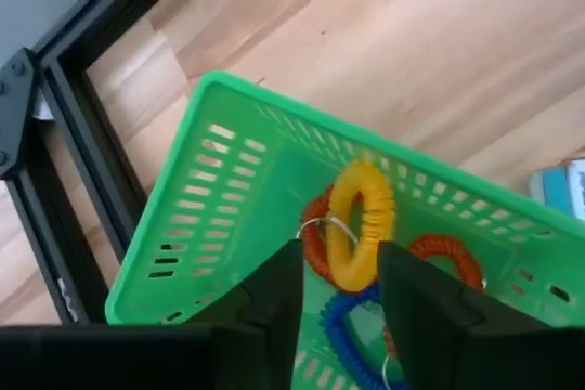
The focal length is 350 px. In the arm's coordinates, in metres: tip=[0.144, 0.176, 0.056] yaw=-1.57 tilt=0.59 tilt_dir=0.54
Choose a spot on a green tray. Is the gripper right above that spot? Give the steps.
Green tray: at (262, 150)
Going straight down, the gripper lands at: (362, 257)
Error right in the image ≈ -0.050 m
Error up in the image ≈ 0.051 m
Image right, in the arm's axes = (cos(yaw), sin(yaw)) = (cos(-1.57), sin(-1.57)) = (0.001, -1.000)
Image up, in the arm's axes = (-sin(yaw), cos(yaw)) = (1.000, 0.001)
Move = error right × image right + error up × image up = -0.050 × (0.001, -1.000) + 0.051 × (1.000, 0.001) = (0.051, 0.050) m
Goal = tip + move = (0.144, 0.176) + (0.051, 0.050) = (0.195, 0.226) m
Distance to move = √(0.051² + 0.050²) = 0.071 m
Lined up (within 0.02 m)? 0.071 ≥ 0.02, so no
